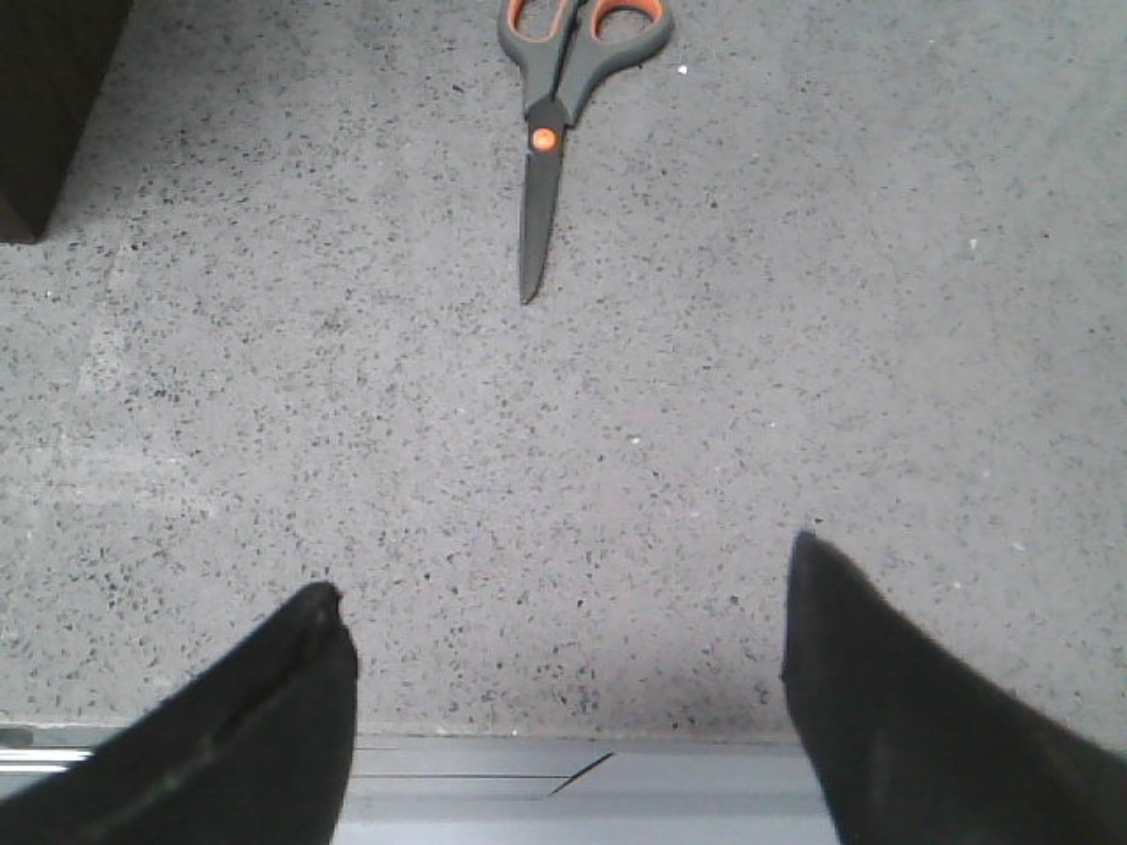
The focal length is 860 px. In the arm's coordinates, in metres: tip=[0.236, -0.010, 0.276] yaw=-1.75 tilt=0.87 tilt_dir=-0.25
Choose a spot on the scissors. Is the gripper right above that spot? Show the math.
Scissors: pixel (566, 62)
Going straight down, the gripper lands at: (536, 780)
Gap right in the picture ~ 0.012 m
Gap up in the picture ~ 0.300 m
Picture right, in the arm's axes = (cos(yaw), sin(yaw)) = (cos(-1.75), sin(-1.75)) = (-0.178, -0.984)
Picture up, in the arm's axes = (-sin(yaw), cos(yaw)) = (0.984, -0.178)
Move = gap right * picture right + gap up * picture up = 0.012 * (-0.178, -0.984) + 0.300 * (0.984, -0.178) = (0.293, -0.065) m
Target = tip + move = (0.236, -0.010) + (0.293, -0.065) = (0.529, -0.075) m
Length of the move = sqrt(0.293**2 + (-0.065)**2) = 0.300 m
Lined up (within 0.02 m)? 0.300 >= 0.02, so no
